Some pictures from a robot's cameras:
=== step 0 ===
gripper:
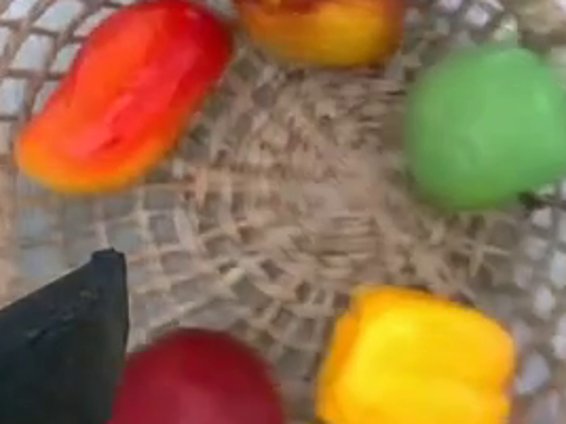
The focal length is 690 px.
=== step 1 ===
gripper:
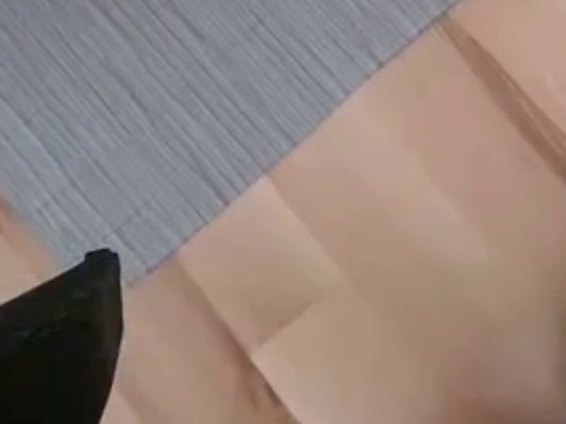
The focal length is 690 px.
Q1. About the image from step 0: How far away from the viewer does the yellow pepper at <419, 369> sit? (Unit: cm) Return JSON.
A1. {"result_cm": 28}

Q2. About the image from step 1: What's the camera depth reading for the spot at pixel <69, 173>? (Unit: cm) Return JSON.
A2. {"result_cm": 26}

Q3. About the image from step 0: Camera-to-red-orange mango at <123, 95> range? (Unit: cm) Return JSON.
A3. {"result_cm": 29}

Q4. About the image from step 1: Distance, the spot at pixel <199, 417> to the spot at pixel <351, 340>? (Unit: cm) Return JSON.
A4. {"result_cm": 6}

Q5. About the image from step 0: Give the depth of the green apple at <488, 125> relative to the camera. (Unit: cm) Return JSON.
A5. {"result_cm": 29}

